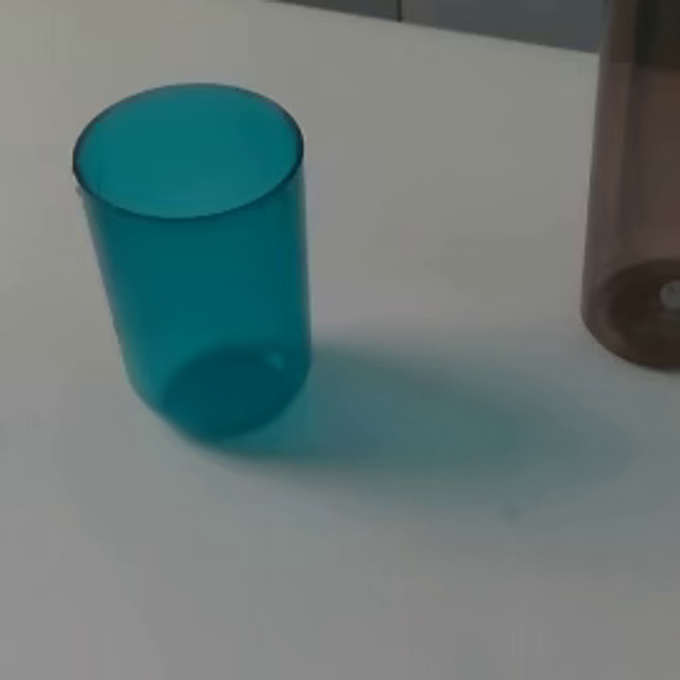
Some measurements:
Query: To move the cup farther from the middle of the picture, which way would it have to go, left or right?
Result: left
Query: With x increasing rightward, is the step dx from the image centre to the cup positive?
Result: no
